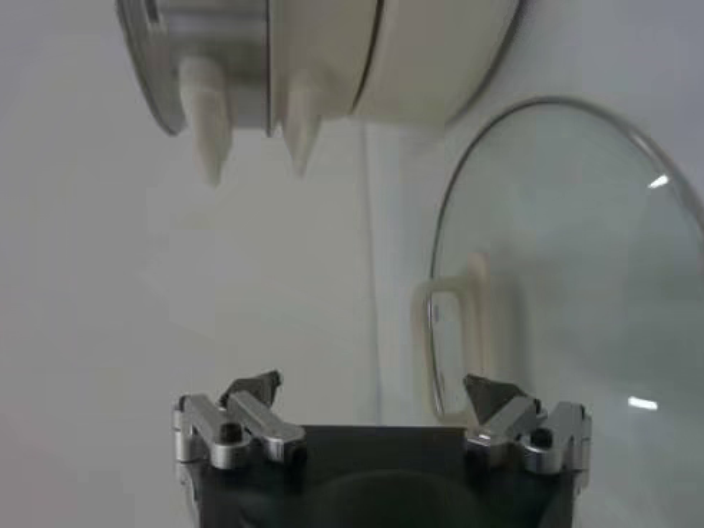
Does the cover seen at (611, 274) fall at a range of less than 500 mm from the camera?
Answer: Yes.
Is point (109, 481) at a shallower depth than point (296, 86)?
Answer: No.
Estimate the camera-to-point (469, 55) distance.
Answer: Approx. 289 mm.
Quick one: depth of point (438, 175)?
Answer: Approx. 414 mm.
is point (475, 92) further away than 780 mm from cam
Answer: No.
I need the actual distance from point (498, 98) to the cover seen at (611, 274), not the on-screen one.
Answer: Approx. 145 mm.
